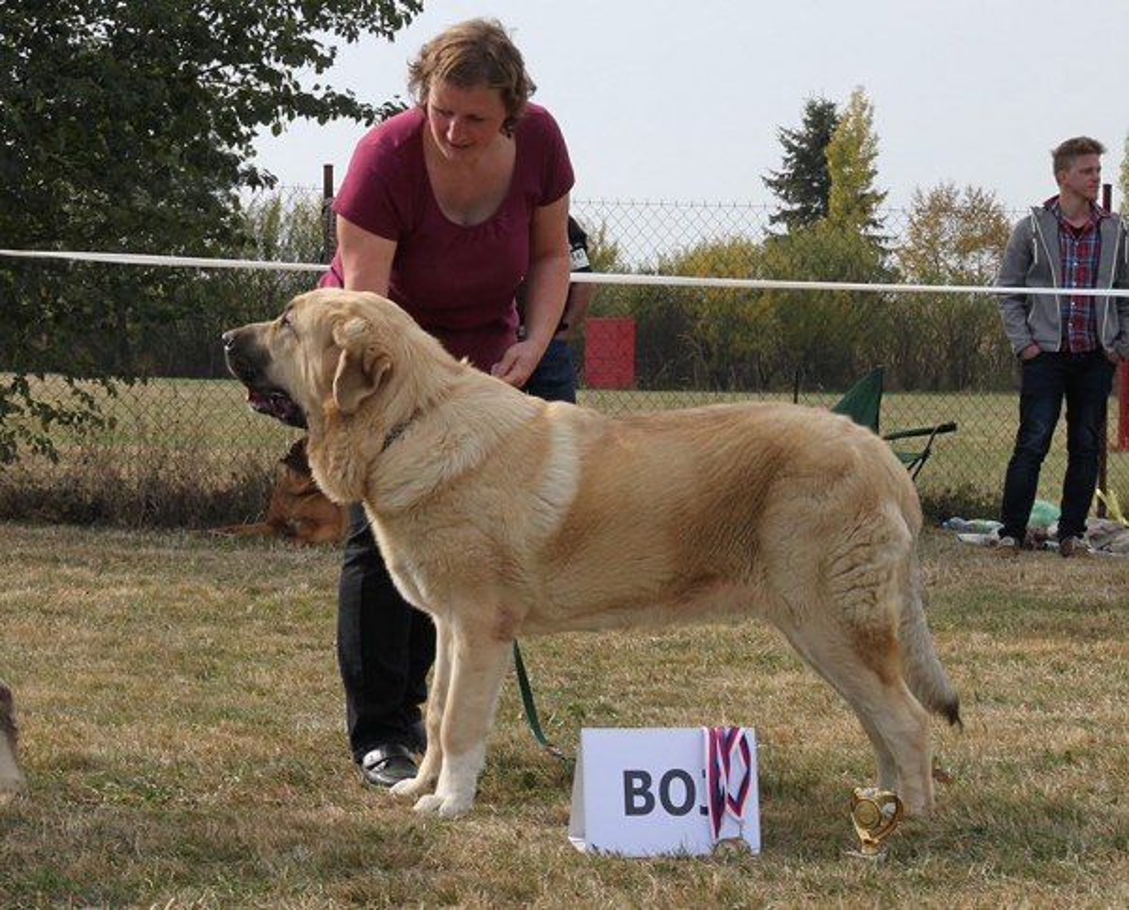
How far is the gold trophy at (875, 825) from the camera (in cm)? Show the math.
Endpoints: (875, 787), (875, 862)
Real size ≈ 18.2 cm
Size in the image = 862 − 787 = 75 px
Focal length ≈ 1560 px
Depth = focal length × real size ÷ size in the image = 1560 × 18.2 ÷ 75 = 378.6 cm
